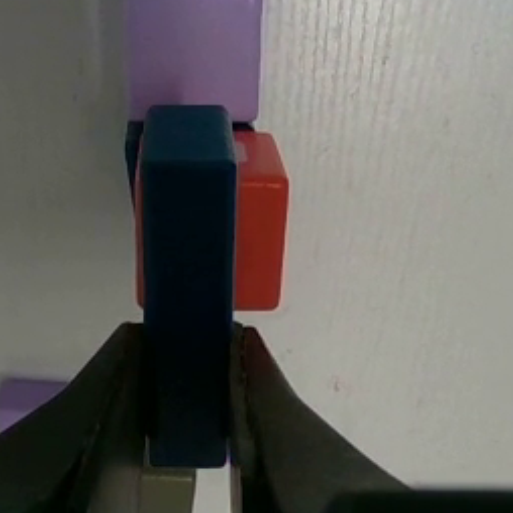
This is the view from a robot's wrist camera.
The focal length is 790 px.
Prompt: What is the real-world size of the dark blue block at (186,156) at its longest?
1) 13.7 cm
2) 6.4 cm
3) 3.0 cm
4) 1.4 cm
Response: 2

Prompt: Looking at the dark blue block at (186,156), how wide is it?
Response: 1.4 cm

